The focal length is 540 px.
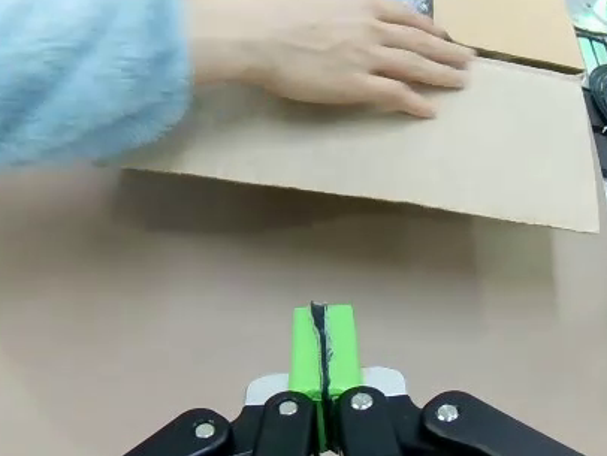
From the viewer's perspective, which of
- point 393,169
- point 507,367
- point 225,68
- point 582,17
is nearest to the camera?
point 225,68

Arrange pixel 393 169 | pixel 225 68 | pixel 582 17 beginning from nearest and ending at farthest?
pixel 225 68 → pixel 393 169 → pixel 582 17

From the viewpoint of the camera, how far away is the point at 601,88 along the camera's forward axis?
2.304 feet

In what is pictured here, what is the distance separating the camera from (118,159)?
327 mm

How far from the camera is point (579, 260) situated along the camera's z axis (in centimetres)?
40.7

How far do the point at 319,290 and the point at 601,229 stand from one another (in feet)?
0.836

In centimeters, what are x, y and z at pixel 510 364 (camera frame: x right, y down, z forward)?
(14.8, 9.9, 36.3)

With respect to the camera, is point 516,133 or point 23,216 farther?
point 23,216

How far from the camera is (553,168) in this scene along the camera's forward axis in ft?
1.074

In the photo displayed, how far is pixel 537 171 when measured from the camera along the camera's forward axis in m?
0.326

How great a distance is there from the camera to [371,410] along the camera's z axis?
0.104 meters

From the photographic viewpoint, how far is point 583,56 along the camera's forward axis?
764 millimetres

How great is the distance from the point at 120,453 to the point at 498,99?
0.346m

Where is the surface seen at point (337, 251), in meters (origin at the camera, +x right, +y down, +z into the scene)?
(0.025, 0.018, 0.400)

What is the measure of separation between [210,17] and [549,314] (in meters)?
0.319

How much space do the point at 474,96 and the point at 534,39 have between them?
95mm

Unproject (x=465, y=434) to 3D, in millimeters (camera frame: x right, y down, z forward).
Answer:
(31, 39, 95)

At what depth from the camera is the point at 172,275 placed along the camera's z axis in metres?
0.381

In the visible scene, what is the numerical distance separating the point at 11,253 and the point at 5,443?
0.480 feet

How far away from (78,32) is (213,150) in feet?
0.382

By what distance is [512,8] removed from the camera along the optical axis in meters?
0.405

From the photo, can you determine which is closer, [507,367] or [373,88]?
[373,88]

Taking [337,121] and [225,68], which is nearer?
[225,68]
